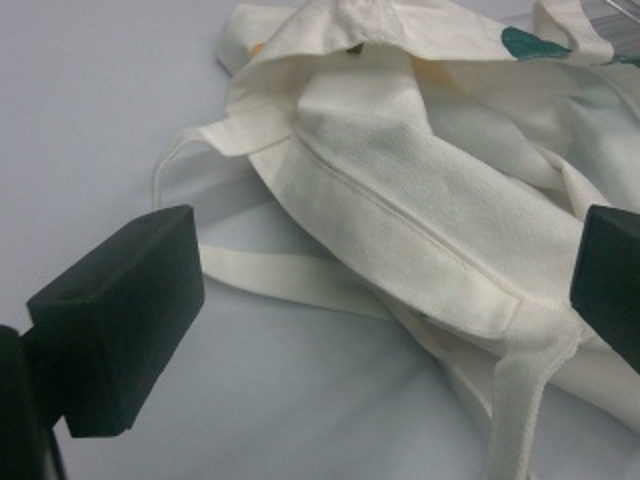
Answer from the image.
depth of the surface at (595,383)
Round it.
17 cm.
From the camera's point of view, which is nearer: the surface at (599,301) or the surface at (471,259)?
The surface at (599,301).
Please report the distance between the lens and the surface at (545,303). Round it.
16 cm.
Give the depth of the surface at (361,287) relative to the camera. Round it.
23 cm.
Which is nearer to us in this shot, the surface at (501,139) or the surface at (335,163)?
The surface at (335,163).
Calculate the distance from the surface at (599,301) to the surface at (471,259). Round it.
8 cm.
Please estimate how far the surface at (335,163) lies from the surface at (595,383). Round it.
14 cm.
